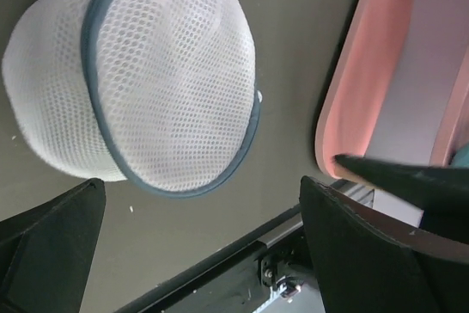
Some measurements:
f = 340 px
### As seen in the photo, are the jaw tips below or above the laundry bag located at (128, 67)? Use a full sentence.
The jaw tips appear below the laundry bag located at (128, 67) in the photo.

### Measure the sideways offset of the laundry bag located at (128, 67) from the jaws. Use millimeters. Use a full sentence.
Relative to the jaws, the side-to-side position of the laundry bag is 39 mm to the left.

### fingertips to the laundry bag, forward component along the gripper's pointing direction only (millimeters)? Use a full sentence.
The approach-axis offset between the TCP and the laundry bag is 62 mm.

